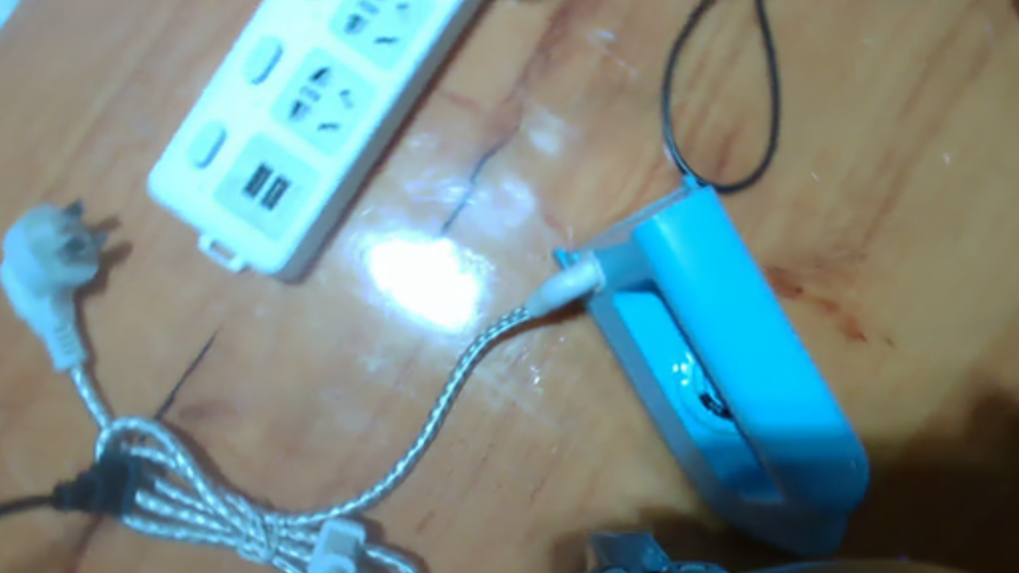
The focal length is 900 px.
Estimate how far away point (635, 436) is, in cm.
39.6
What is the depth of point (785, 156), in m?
0.390
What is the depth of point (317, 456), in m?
0.409
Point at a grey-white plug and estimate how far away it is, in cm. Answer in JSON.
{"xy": [50, 241], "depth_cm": 38.9}
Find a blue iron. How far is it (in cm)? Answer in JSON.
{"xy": [687, 315], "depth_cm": 30.8}
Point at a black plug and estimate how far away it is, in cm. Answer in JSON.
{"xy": [100, 494], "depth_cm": 37.2}
